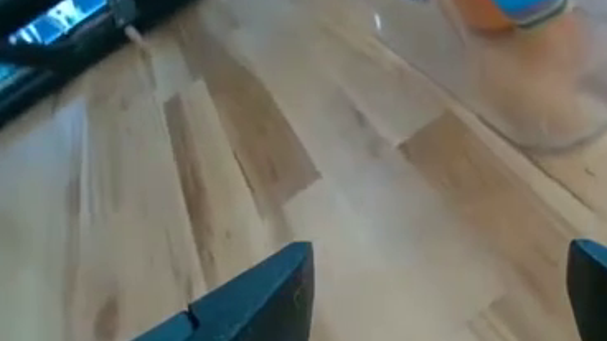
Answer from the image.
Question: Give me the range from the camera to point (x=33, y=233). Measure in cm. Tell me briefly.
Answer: Point (x=33, y=233) appears at a camera distance of 47.7 centimetres.

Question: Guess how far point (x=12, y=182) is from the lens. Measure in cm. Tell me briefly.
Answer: The distance between the lens and point (x=12, y=182) is 57.7 centimetres.

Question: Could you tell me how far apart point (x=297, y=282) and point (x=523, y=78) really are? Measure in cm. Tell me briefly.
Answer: The straight-line distance between point (x=297, y=282) and point (x=523, y=78) is 24.3 centimetres.

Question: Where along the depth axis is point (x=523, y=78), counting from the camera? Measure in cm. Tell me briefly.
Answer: The distance from the camera to point (x=523, y=78) is 28.7 centimetres.

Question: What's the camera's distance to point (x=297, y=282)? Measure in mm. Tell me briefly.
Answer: The z-distance from the camera to point (x=297, y=282) is 90 millimetres.

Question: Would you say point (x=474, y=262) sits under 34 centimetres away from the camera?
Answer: yes

